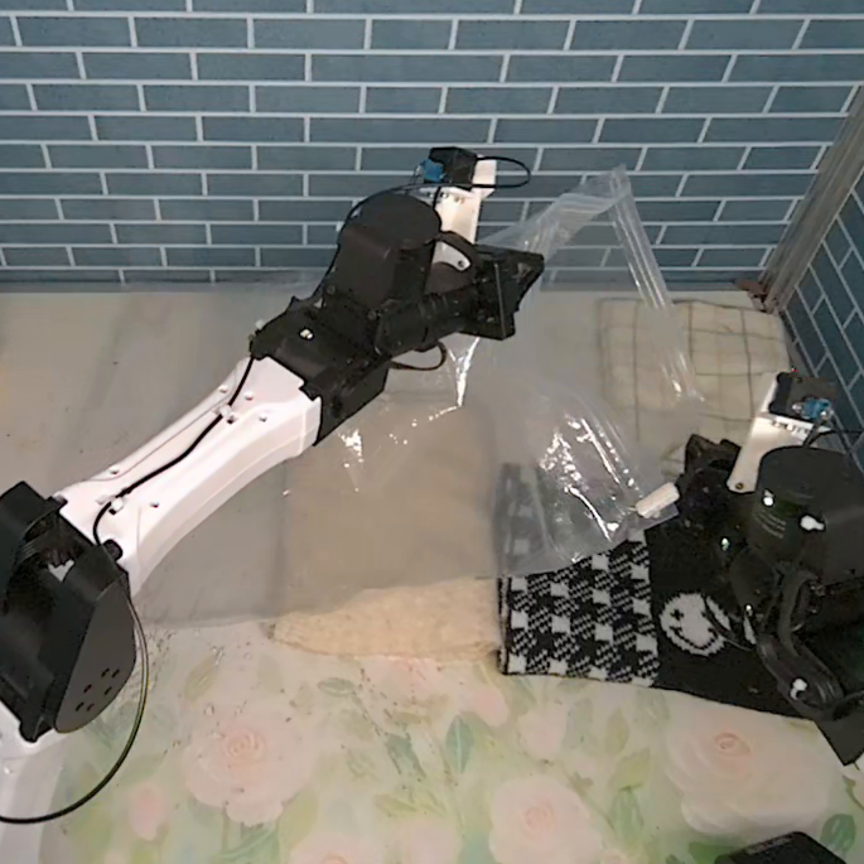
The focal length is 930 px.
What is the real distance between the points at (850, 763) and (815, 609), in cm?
8.6
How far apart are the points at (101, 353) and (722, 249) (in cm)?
82.1
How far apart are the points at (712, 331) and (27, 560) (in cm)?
90.1
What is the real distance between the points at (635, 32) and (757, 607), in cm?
65.3
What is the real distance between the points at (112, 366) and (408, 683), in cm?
51.5
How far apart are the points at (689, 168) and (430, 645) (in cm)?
66.0
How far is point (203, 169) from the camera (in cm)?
112.8
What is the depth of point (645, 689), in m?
0.874
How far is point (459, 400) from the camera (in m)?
0.836
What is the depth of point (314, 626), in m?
0.887
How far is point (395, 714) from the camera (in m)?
0.878
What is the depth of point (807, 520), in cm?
53.7
